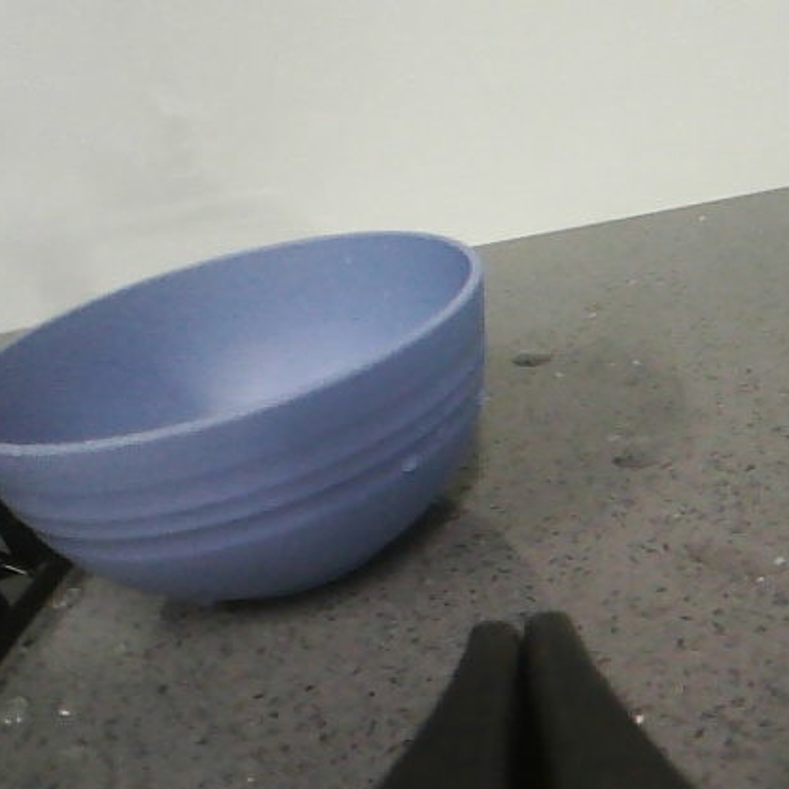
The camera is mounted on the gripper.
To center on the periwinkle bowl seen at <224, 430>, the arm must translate left.
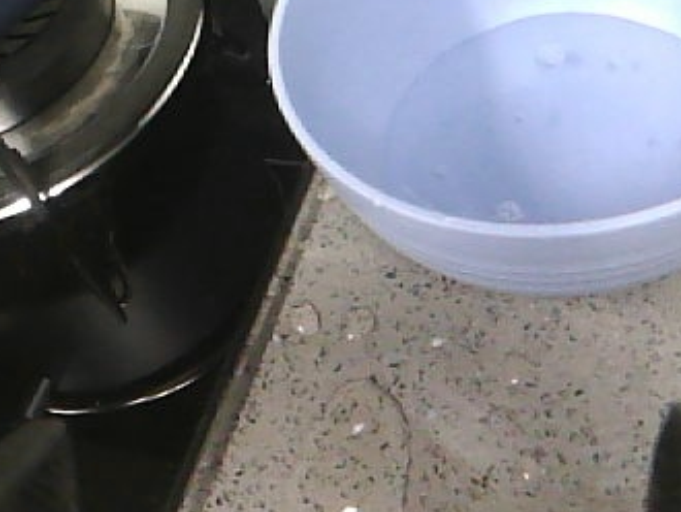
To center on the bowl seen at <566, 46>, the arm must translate right.
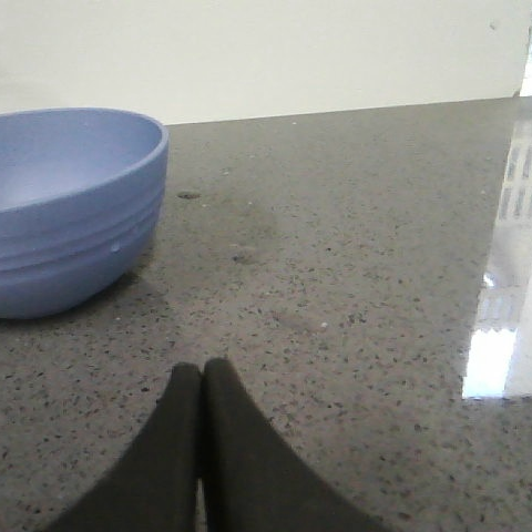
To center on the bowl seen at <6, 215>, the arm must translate left.
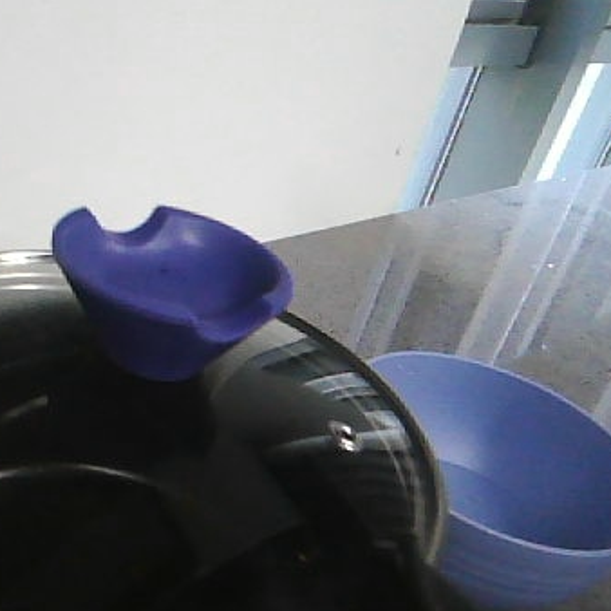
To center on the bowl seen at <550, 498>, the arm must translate right.
